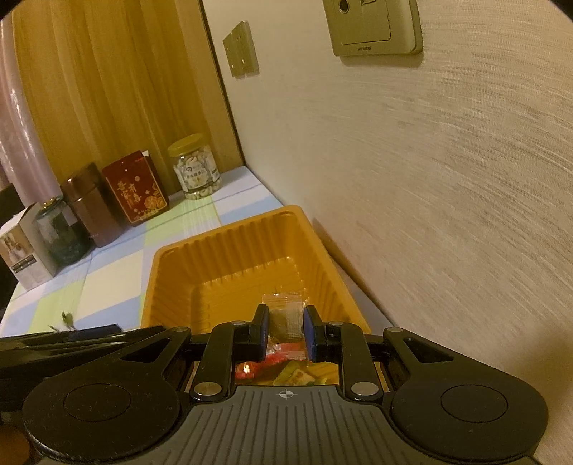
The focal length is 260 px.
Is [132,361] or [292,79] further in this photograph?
[292,79]

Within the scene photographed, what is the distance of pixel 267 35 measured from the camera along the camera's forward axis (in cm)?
24.9

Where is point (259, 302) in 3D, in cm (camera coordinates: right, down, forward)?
(-3.1, 6.8, 32.8)

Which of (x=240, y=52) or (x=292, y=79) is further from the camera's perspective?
(x=240, y=52)

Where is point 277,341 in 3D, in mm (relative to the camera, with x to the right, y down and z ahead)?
(-3, 45, 122)

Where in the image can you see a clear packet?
(284, 314)

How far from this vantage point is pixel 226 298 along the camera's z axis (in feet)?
1.125

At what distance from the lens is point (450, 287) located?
6.30 inches

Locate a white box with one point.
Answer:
(25,251)

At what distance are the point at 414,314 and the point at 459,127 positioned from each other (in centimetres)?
16.6

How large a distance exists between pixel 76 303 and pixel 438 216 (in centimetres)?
59.2

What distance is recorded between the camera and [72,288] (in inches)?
17.88

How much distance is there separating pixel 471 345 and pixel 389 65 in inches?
7.77

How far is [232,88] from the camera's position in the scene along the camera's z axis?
0.508 m

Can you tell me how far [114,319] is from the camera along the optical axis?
0.355 meters

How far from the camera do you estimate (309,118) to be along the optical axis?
0.261 meters

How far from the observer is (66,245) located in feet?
1.656

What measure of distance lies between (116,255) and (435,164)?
0.592 meters

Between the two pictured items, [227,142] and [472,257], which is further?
[227,142]
